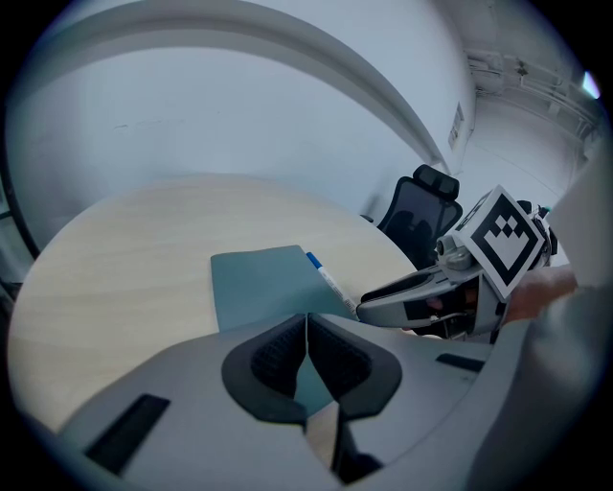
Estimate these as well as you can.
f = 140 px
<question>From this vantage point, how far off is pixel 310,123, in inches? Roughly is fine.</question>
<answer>Estimated at 25 inches.</answer>
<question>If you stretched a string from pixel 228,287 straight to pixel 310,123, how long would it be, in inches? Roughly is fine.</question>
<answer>34 inches or so.</answer>
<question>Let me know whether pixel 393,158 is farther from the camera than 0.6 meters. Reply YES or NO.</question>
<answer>YES.</answer>
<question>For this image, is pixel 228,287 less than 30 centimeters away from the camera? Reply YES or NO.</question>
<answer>YES.</answer>
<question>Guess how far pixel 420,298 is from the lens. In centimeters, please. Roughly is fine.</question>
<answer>Looks like 10 centimeters.</answer>
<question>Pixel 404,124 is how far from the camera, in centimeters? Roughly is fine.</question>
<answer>I'd say 89 centimeters.</answer>
